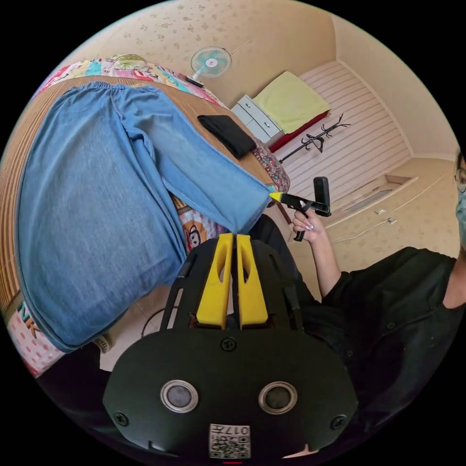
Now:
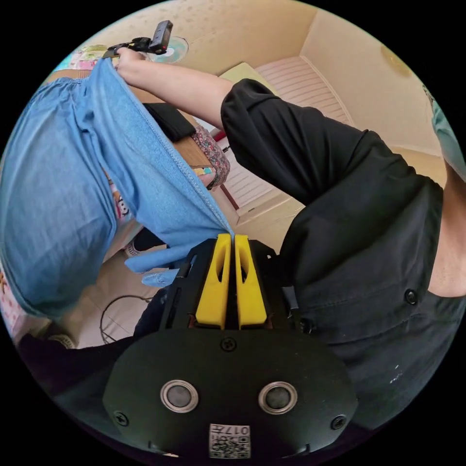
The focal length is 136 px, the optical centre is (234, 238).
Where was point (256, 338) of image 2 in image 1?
on the gripper
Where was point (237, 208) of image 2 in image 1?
[289, 222]
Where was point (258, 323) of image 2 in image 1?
on the gripper
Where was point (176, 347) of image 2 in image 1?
on the gripper
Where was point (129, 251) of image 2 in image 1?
hidden
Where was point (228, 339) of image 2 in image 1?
on the gripper
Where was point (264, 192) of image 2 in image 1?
hidden
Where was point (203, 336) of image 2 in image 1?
on the gripper
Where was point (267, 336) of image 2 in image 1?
on the gripper
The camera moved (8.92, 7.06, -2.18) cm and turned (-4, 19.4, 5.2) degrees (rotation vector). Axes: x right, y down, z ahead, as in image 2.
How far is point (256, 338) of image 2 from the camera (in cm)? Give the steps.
Match in image 1: it moves with the camera, so can't triangulate
Depth by eye: about 4.7 cm
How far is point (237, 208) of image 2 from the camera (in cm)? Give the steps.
Match in image 1: (289, 222)
Lens distortion: small
Without the rotation = (289, 222) rotated by (4, -19.4, -5.2) degrees = (239, 211)
Parallax in y = 211 - 208 = 3 px, too small to triangulate
Depth by eye: about 266.5 cm
